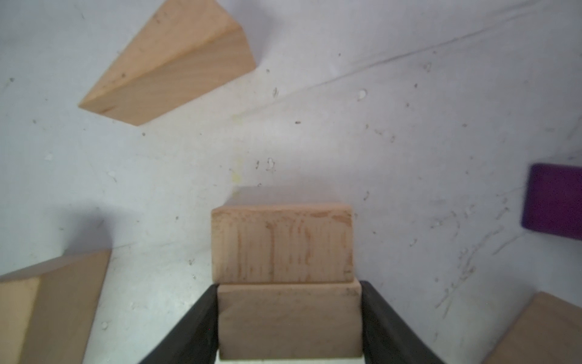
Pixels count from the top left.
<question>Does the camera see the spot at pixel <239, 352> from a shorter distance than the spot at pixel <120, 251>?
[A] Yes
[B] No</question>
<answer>[A] Yes</answer>
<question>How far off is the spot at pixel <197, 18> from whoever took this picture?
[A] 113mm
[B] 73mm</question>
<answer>[B] 73mm</answer>
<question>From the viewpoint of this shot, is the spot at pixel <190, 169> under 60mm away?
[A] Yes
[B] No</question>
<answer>[B] No</answer>
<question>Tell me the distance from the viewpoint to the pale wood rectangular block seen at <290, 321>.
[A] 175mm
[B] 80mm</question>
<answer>[B] 80mm</answer>
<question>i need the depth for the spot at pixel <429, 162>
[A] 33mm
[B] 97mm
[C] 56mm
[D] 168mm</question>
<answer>[B] 97mm</answer>
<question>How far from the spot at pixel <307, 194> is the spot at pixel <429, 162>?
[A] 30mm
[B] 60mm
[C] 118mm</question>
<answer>[B] 60mm</answer>
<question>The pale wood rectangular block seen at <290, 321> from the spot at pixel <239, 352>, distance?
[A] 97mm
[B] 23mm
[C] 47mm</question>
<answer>[B] 23mm</answer>
